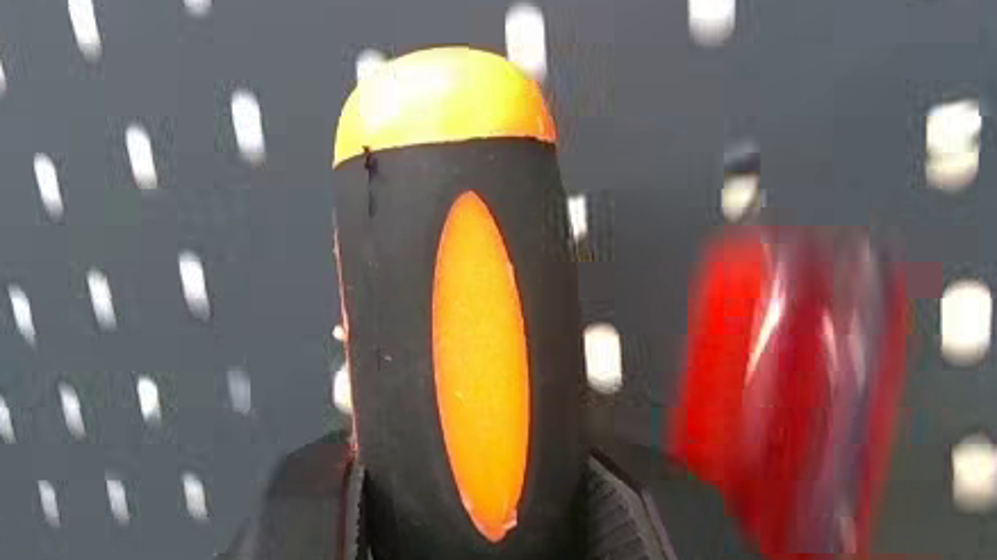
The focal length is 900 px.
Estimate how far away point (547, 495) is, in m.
0.082
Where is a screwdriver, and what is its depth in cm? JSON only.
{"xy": [451, 283], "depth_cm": 7.8}
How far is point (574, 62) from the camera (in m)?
0.120
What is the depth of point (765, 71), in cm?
11.1
